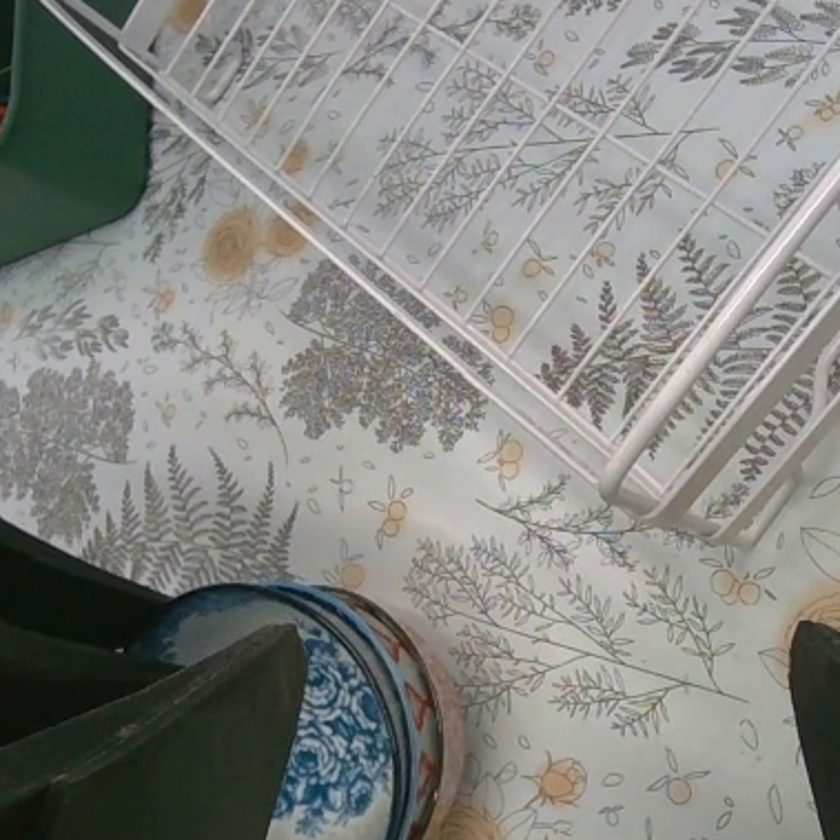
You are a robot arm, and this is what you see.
Query: Which side would I find the blue-and-white patterned bowl at 337,821 on relative to my fingers, left or right?
Result: left
Query: Measure the sideways offset of the dark green compartmented tray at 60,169 from the jaws.
Result: 0.256 m left
Query: How deep is the blue-and-white patterned bowl at 337,821 relative to the fingertips, in the gripper's pointing direction?
Result: 0.043 m
Query: How far from the camera would you say the dark green compartmented tray is?
Result: 0.447 m
